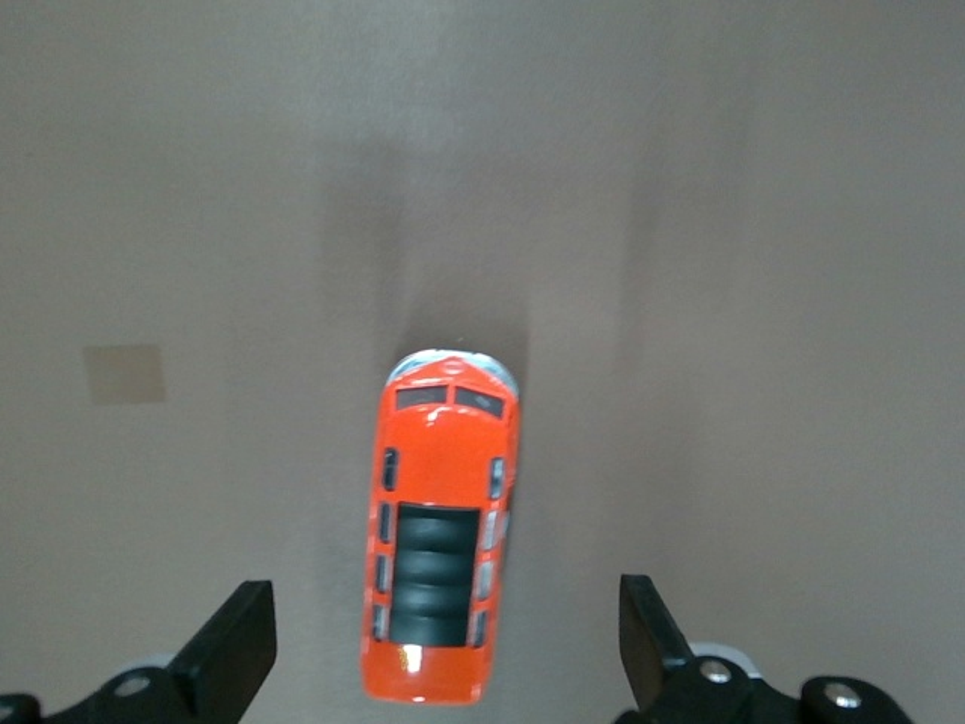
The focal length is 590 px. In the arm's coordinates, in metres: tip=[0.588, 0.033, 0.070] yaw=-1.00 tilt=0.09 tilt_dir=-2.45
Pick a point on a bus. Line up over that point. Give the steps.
Bus: pixel (439, 528)
Where the gripper would land: (454, 544)
Error right in the image ~ -0.005 m
Error up in the image ~ 0.005 m
Image right, in the arm's axes = (cos(yaw), sin(yaw)) = (cos(-1.00), sin(-1.00)) = (0.540, -0.841)
Image up, in the arm's axes = (-sin(yaw), cos(yaw)) = (0.841, 0.540)
Move = error right * image right + error up * image up = -0.005 * (0.540, -0.841) + 0.005 * (0.841, 0.540) = (0.002, 0.007) m
Target = tip + move = (0.588, 0.033) + (0.002, 0.007) = (0.590, 0.040) m
Length of the move = sqrt(0.002**2 + 0.007**2) = 0.007 m
Lined up to begin with (within 0.02 m)? 0.007 < 0.02, so yes
